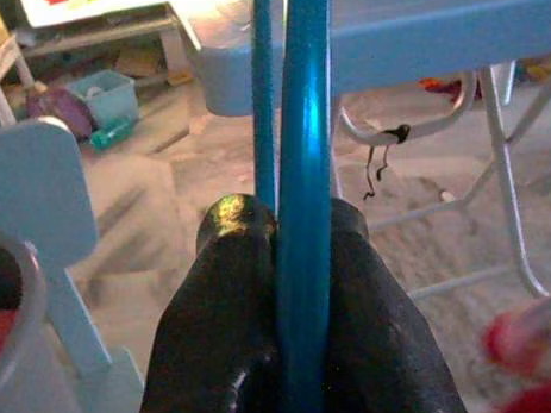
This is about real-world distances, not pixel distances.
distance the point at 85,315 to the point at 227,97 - 18.7 in
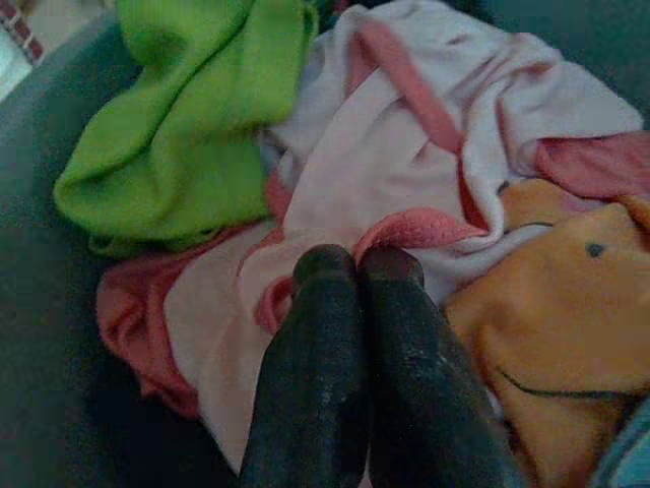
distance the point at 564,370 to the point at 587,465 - 0.8 in
